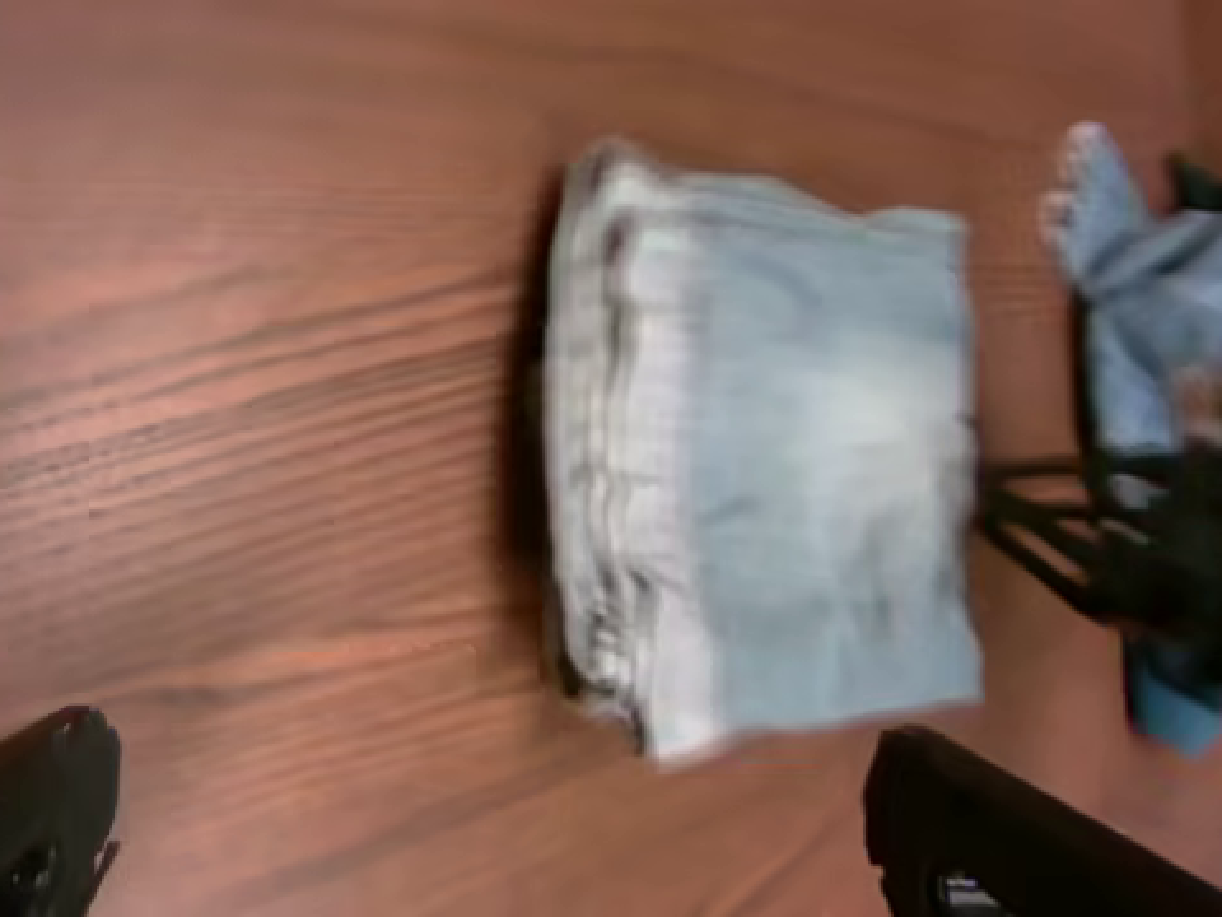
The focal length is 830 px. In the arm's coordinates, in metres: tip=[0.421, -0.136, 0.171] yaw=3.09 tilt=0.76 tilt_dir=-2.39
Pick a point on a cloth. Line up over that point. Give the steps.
Cloth: at (759, 406)
Spot straight below the gripper: (162, 600)
Offset right in the picture ~ 0.225 m
Offset up in the picture ~ 0.072 m
Picture right, in the arm's axes = (cos(yaw), sin(yaw)) = (cos(3.09), sin(3.09)) = (-0.999, 0.052)
Picture up, in the arm's axes = (-sin(yaw), cos(yaw)) = (-0.052, -0.999)
Move = offset right * picture right + offset up * picture up = 0.225 * (-0.999, 0.052) + 0.072 * (-0.052, -0.999) = (-0.229, -0.060) m
Target = tip + move = (0.421, -0.136) + (-0.229, -0.060) = (0.192, -0.196) m
Distance to move = sqrt((-0.229)**2 + (-0.060)**2) = 0.237 m
Lined up to begin with (within 0.02 m)? 0.237 >= 0.02, so no
